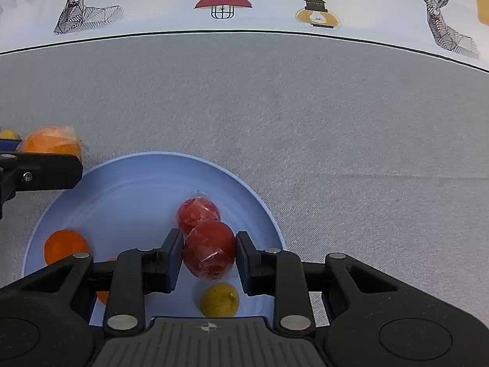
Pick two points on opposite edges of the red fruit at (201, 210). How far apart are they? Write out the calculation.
True size ≈ 2.9 cm
Edges: (177, 222), (215, 204)
Size in pixels = sqrt((215 - 177)^2 + (222 - 204)^2) = 42 px
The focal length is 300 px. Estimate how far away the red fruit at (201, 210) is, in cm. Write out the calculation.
Depth = focal length * true size / size in pixels = 300 * 2.9 / 42 = 20.7 cm
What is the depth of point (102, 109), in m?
0.301
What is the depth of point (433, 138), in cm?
25.2
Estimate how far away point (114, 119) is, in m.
0.292
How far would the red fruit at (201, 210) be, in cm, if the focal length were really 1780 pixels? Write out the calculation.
Depth = focal length * true size / size in pixels = 1780 * 2.9 / 42 = 122.9 cm
